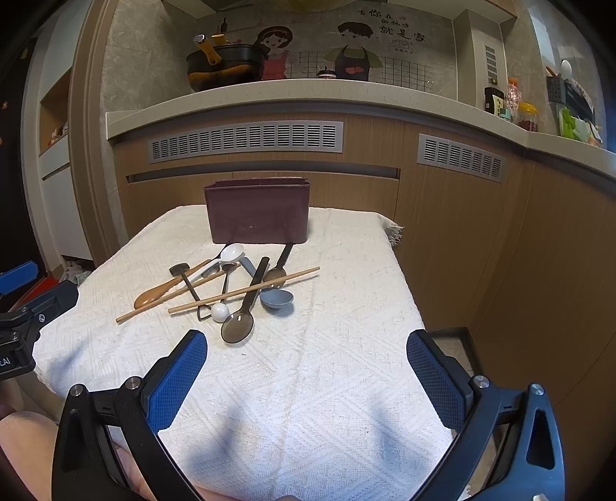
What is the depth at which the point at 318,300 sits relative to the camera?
291 mm

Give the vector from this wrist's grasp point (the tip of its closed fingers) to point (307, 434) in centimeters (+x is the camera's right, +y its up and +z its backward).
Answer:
(-0.1, -9.6, -1.9)

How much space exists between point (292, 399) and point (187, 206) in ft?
2.044

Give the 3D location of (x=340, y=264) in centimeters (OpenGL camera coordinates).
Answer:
(5.2, -0.5, -36.5)

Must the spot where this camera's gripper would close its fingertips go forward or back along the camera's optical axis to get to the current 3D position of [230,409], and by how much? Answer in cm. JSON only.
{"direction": "forward", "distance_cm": 3.4}

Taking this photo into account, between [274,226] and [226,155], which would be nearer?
[274,226]

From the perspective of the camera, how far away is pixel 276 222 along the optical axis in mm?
402

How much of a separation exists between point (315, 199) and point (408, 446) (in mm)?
568

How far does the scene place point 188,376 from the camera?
8.5 cm

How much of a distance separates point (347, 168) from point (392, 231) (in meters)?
0.204

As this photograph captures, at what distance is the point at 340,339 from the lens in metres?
0.237

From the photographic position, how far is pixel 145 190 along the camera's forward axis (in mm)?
643

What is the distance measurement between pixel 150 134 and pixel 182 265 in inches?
21.03

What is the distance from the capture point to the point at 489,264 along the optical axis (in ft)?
2.036

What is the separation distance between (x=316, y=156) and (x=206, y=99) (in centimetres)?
33.7

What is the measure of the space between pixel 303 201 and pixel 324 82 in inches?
12.57

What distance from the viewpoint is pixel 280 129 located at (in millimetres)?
523

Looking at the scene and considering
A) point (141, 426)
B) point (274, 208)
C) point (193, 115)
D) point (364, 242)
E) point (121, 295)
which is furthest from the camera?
point (193, 115)

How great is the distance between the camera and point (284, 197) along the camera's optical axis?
1.242 feet

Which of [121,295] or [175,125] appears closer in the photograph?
[121,295]

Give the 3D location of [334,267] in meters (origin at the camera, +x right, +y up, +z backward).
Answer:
(0.043, -0.009, -0.360)

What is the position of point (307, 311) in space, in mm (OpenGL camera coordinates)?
(1, -58, -275)

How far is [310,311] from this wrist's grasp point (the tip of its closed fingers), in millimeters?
146

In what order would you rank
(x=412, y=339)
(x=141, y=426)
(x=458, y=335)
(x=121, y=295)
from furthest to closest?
(x=458, y=335), (x=121, y=295), (x=412, y=339), (x=141, y=426)

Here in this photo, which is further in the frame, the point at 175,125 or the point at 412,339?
the point at 175,125

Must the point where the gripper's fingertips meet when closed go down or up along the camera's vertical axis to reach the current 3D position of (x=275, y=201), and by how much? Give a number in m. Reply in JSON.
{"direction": "up", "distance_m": 0.135}

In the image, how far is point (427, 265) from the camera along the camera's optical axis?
2.156ft
